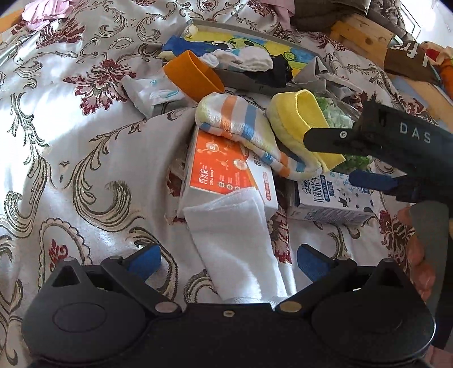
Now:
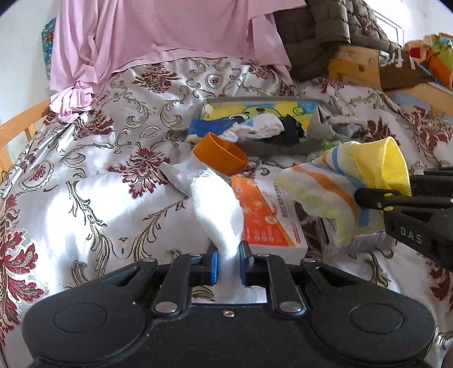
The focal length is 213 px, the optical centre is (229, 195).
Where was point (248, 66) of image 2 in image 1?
[248, 0]
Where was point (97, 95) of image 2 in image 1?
[75, 3]
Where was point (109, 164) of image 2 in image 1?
[68, 74]
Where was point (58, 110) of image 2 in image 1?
[29, 18]
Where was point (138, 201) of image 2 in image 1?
[89, 117]
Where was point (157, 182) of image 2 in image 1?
[115, 97]
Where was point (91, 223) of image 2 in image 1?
[32, 143]
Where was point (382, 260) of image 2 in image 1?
[348, 238]
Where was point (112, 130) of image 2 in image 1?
[80, 39]
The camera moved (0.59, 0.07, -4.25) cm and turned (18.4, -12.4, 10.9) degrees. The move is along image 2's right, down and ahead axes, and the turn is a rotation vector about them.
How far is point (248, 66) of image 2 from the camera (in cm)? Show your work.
In image 1: (248, 0)
Lens distortion: too large to triangulate
Depth by eye ≈ 64.2 cm
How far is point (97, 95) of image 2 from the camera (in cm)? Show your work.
In image 1: (75, 3)
Lens distortion: too large to triangulate
Depth by eye ≈ 62.0 cm
